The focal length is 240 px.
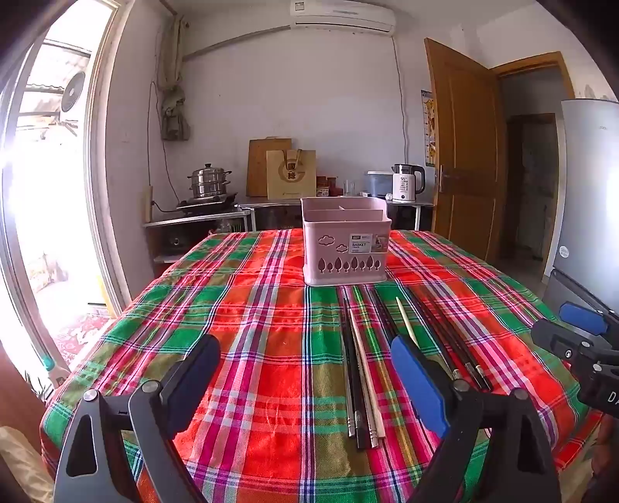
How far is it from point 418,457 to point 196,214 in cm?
144.3

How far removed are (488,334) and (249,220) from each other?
4.123 ft

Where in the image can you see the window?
(47, 201)

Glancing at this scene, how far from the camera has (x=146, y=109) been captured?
1004 mm

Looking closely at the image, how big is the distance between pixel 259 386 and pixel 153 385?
0.158 m

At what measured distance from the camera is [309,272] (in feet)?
1.315

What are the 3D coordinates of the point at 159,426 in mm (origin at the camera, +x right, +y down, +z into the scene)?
(-44, 46, 49)

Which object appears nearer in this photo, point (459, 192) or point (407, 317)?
point (407, 317)

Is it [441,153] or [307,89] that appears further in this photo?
[307,89]

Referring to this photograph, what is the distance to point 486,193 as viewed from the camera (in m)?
1.319

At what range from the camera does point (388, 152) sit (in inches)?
61.95

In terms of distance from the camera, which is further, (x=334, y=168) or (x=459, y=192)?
(x=334, y=168)

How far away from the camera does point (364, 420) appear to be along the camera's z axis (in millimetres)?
166

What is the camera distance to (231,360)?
0.236 m

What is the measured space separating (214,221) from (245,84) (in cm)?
109.1

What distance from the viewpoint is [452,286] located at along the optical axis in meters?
0.366

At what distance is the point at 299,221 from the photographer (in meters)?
1.641

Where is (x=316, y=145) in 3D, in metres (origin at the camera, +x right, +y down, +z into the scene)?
(0.072, -0.906, 1.556)
